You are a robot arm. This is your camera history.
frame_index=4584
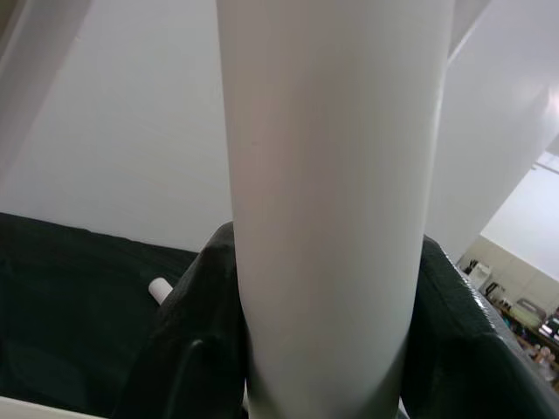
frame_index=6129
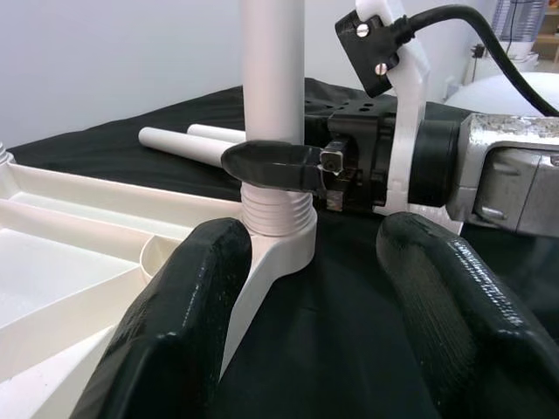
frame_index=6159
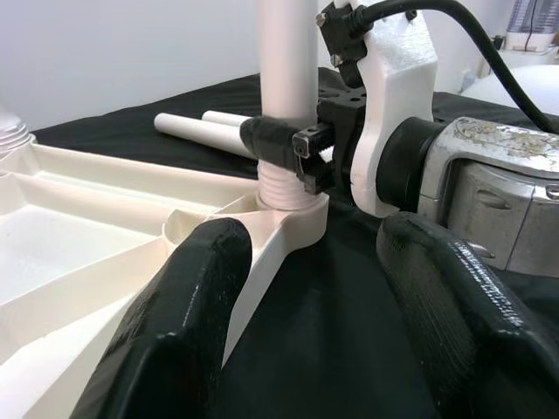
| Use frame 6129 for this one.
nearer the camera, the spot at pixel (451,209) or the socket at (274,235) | the spot at pixel (451,209) |
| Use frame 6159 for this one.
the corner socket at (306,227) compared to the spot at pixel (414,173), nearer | the spot at pixel (414,173) |
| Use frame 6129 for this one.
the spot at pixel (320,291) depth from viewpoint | 236 millimeters |
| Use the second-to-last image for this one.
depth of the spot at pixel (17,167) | 316 millimeters |
